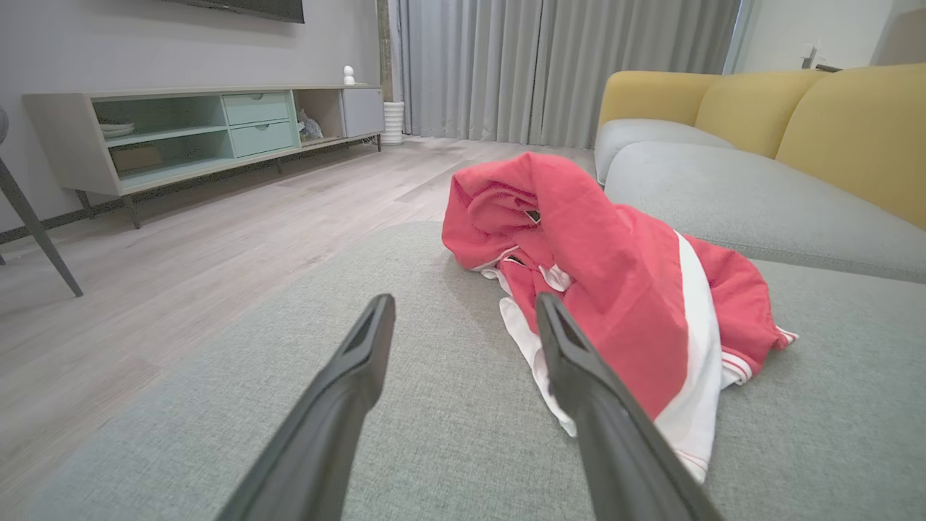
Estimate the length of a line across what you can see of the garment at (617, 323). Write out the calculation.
Real size ≈ 24.2 cm
Endpoints: (442, 228), (729, 385)
Size in pixels = √((729 − 442)² + (385 − 228)²) = 327 px
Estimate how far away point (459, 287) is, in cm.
32.8
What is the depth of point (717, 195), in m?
0.690
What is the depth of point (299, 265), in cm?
113.2
